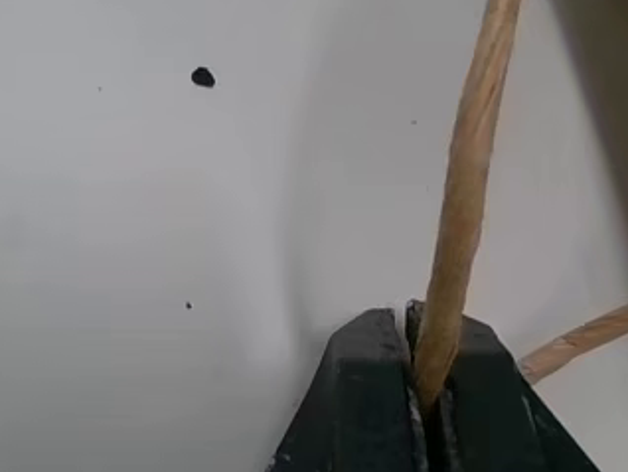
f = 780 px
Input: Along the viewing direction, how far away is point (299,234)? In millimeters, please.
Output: 106 mm.
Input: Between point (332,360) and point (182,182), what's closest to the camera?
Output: Point (332,360).
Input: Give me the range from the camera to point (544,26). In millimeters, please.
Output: 139 mm.
